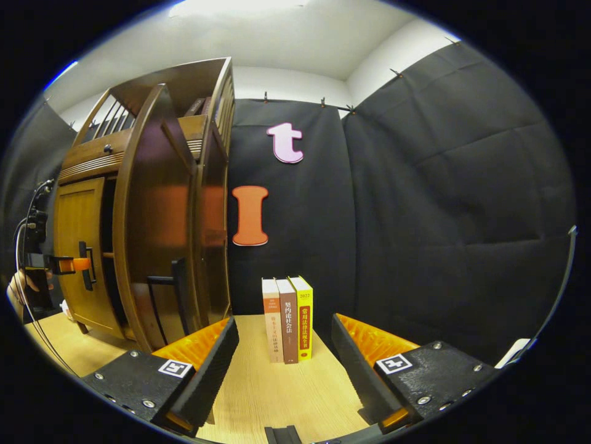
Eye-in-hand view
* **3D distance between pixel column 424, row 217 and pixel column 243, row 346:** 87.9cm.
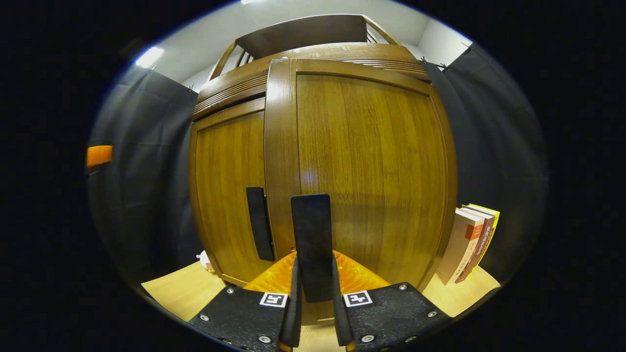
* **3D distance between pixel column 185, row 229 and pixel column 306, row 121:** 114.7cm.
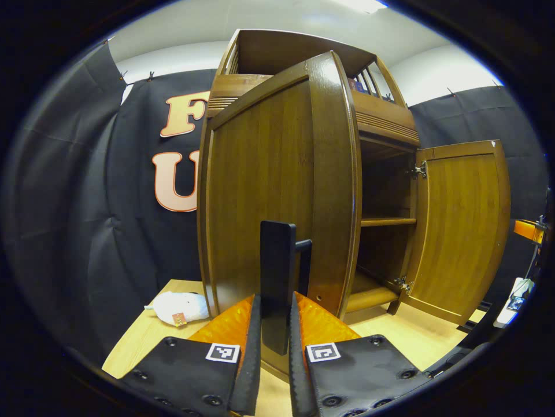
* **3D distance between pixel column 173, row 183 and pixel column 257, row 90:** 65.4cm.
